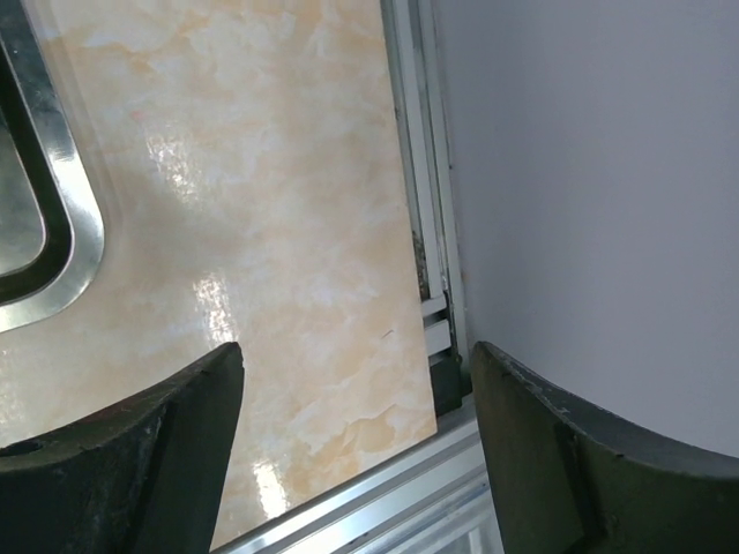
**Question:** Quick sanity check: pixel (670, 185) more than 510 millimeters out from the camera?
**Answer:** No.

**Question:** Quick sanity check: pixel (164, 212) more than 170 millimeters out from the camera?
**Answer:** Yes.

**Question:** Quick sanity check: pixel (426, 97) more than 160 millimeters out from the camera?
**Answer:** Yes.

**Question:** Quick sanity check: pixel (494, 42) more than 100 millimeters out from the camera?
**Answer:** Yes.

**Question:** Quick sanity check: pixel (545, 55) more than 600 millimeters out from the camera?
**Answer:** No.

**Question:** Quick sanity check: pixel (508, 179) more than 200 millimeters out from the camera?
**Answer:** Yes.

